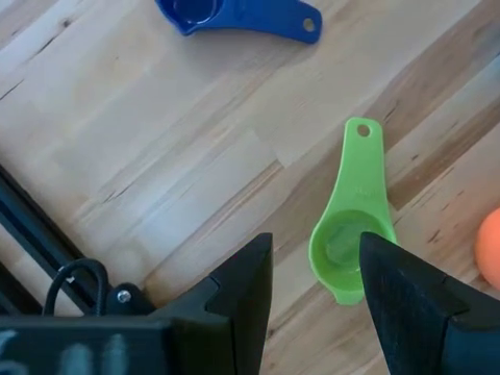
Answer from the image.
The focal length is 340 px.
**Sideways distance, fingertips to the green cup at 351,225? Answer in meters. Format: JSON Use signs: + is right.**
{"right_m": 0.038}

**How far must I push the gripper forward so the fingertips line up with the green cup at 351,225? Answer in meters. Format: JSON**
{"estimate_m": 0.147}

